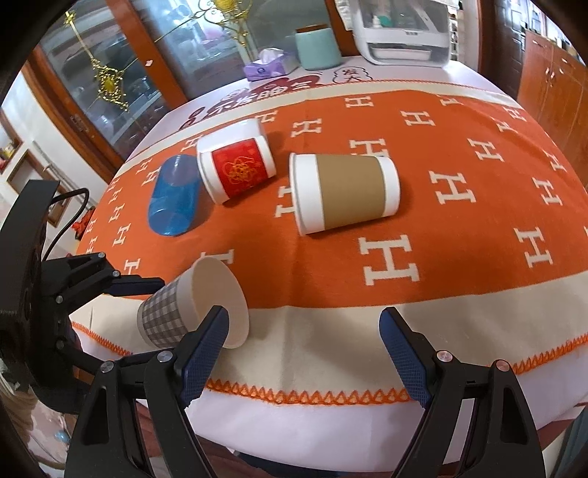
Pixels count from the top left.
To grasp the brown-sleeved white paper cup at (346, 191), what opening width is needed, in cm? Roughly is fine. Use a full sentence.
The brown-sleeved white paper cup at (346, 191) is approximately 6 centimeters in width.
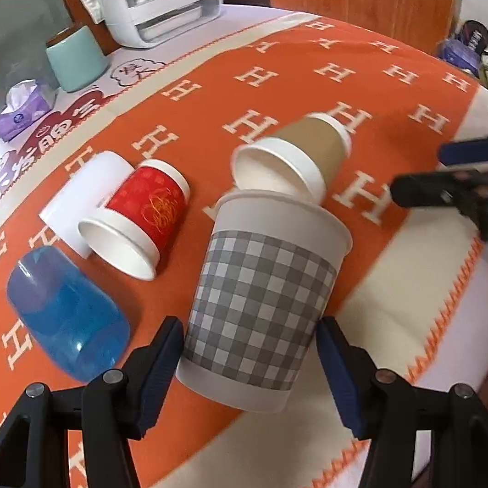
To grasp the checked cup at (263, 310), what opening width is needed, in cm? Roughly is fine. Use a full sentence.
The checked cup at (263, 310) is approximately 5 centimeters in width.
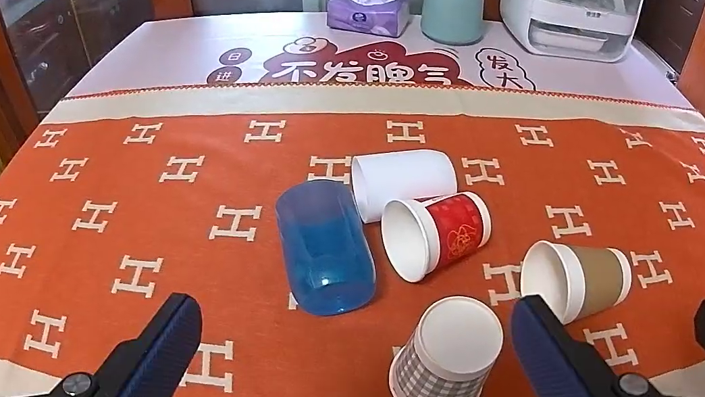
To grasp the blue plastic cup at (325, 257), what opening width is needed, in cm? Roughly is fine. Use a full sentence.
The blue plastic cup at (325, 257) is approximately 7 centimeters in width.
